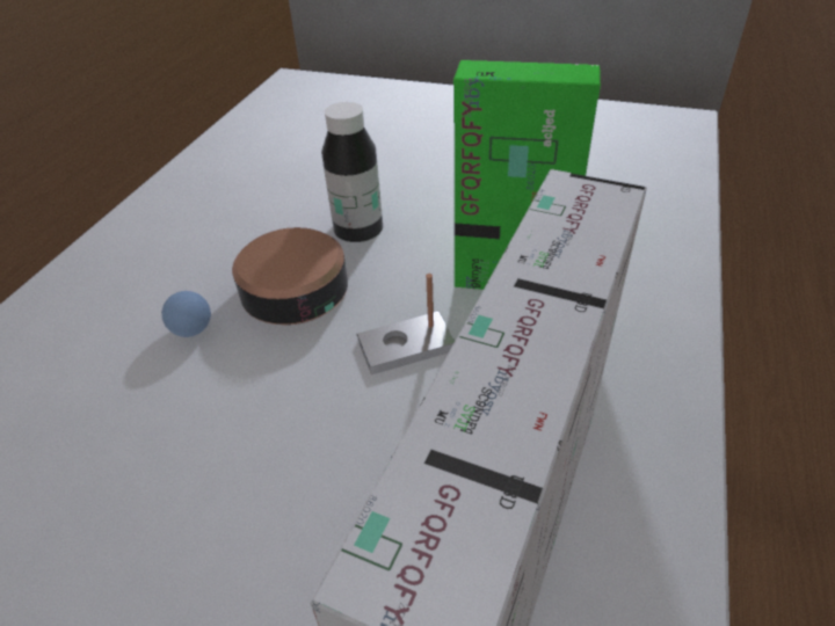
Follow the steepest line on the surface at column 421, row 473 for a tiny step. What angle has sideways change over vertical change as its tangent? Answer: 90°
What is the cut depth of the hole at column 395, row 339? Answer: 0.6 centimeters
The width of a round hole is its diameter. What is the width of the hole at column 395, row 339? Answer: 1.8 centimeters
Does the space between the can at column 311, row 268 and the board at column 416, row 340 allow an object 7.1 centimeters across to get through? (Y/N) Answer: N
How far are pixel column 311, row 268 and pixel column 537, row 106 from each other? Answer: 19.6 centimeters
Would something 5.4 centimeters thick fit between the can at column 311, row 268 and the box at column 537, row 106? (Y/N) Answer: Y
